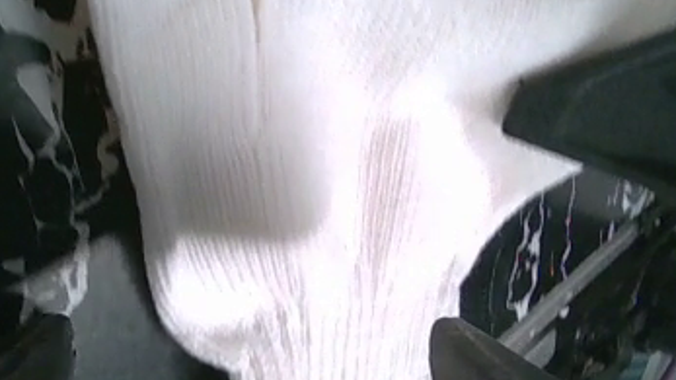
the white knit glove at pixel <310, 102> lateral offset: 12 mm to the right
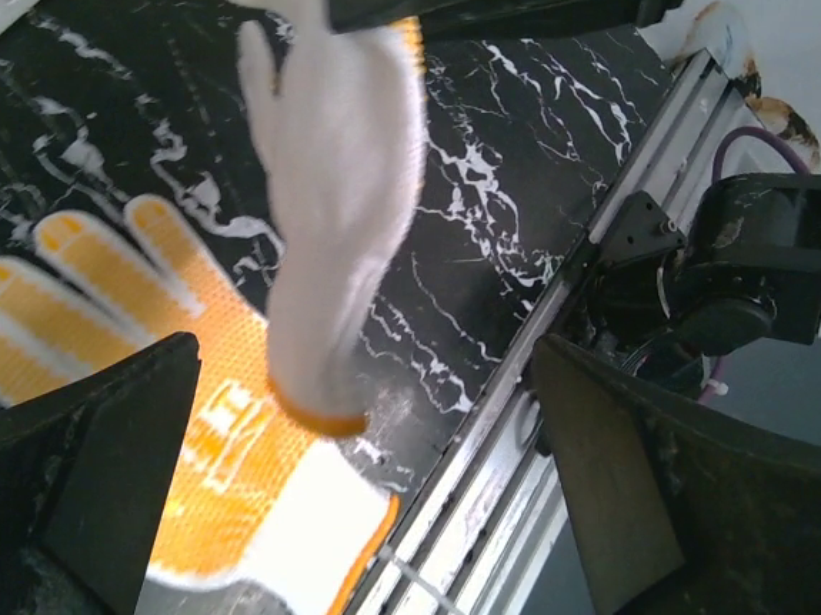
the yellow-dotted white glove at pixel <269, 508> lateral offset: 47 mm to the left
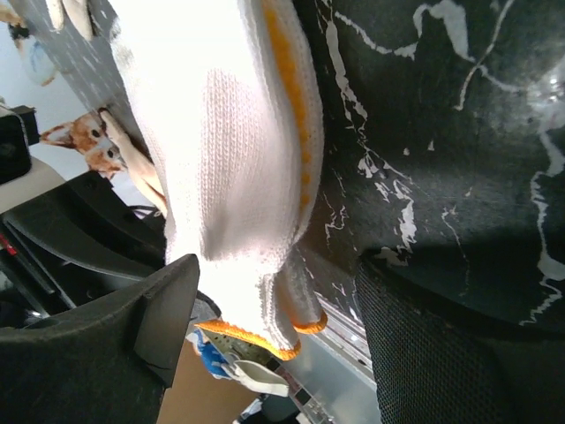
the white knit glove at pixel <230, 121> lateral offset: 14 mm to the left
